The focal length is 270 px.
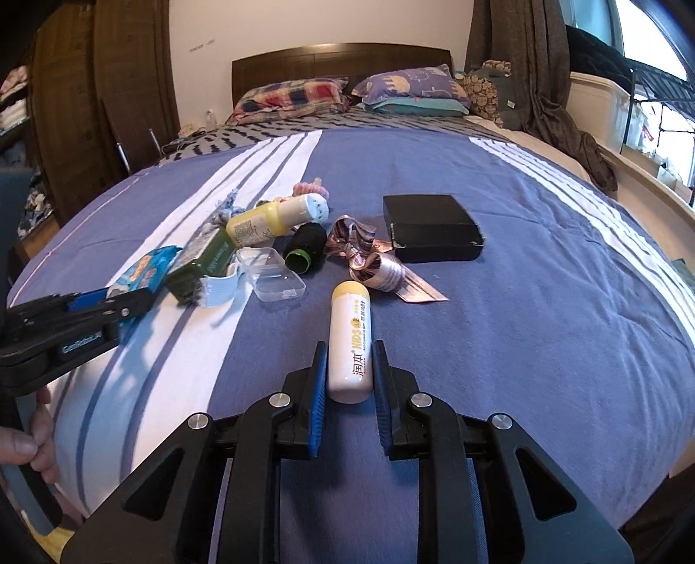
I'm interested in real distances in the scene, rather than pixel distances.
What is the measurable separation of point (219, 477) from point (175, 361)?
108 mm

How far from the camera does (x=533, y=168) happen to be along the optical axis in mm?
480

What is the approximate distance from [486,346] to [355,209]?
0.196 metres

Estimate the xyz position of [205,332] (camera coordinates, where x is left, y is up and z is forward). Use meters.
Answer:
(0.090, -0.030, 0.153)

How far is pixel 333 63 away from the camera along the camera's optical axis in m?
1.269

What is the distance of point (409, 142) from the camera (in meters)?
0.552

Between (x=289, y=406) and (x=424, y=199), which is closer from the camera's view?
(x=289, y=406)

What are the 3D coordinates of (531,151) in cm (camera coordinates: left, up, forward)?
(-63.2, 46.1, 67.1)

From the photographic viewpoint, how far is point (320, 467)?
9.4cm

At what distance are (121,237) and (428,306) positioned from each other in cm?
42.8

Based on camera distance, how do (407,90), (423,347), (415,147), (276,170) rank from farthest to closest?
(407,90)
(415,147)
(276,170)
(423,347)

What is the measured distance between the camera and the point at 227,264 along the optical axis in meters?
0.198

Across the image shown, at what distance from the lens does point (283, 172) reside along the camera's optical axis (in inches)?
15.90

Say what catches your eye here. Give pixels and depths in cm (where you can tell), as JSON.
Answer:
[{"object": "yellow bottle", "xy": [269, 221], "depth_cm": 21.2}, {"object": "clear plastic case", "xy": [272, 273]}, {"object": "black box", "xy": [430, 234], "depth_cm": 18.8}, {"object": "pink ribbon", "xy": [374, 260], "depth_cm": 16.8}, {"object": "black spool", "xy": [306, 247], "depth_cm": 19.2}, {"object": "yellow cap", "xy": [351, 288], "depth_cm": 14.1}]

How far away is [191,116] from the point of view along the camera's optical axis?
1.502 m

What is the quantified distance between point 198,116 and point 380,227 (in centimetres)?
211.1

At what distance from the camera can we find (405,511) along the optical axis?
78 millimetres

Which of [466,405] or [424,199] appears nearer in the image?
[466,405]
